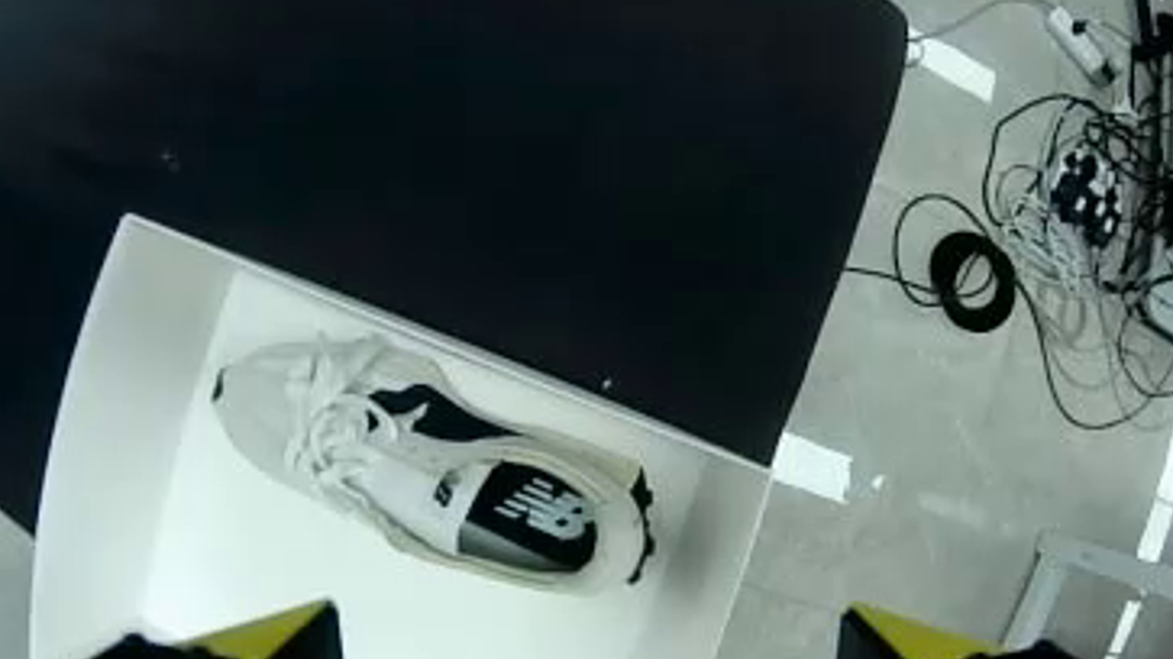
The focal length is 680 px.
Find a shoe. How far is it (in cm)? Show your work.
Pixel: (357, 424)
Edges: (395, 543), (464, 405)
Apparent size = √((464 − 395)² + (543 − 405)²) = 154 px
Actual size ≈ 8.9 cm
Distance from the camera = focal length × actual size / apparent size = 680 × 8.9 / 154 = 39.3 cm
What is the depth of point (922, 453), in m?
1.187
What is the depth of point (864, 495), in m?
1.189
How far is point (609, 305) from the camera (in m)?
0.446
